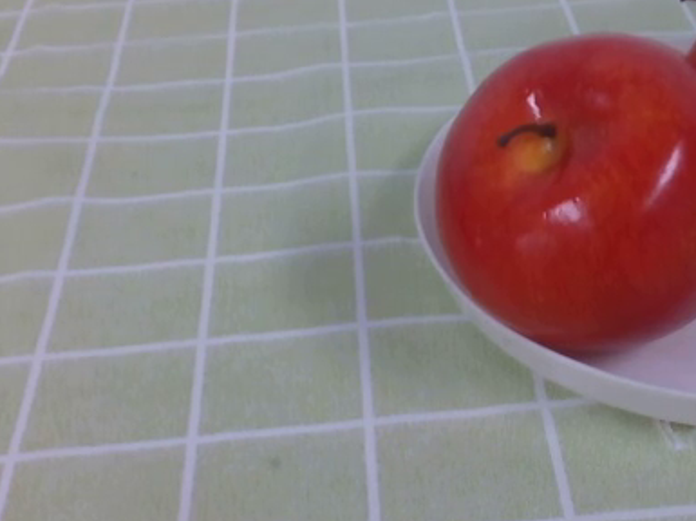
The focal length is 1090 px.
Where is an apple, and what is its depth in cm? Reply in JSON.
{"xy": [597, 190], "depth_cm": 26.3}
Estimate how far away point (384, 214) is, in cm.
37.3
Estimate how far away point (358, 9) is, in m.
0.491
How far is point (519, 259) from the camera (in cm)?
27.4
